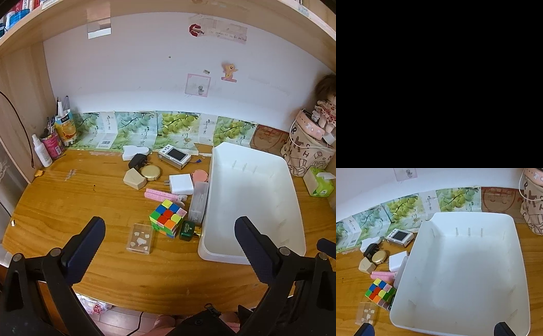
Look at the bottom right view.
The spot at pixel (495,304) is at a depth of 29.2 cm.
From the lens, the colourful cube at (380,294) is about 29.7 cm away.
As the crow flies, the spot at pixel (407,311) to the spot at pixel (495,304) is 19.8 cm.
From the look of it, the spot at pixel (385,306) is 30.0 cm from the camera.
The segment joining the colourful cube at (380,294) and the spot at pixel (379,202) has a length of 37.7 cm.
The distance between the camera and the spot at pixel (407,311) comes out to 28.7 cm.
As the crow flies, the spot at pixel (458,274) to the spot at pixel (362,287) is 29.6 cm.
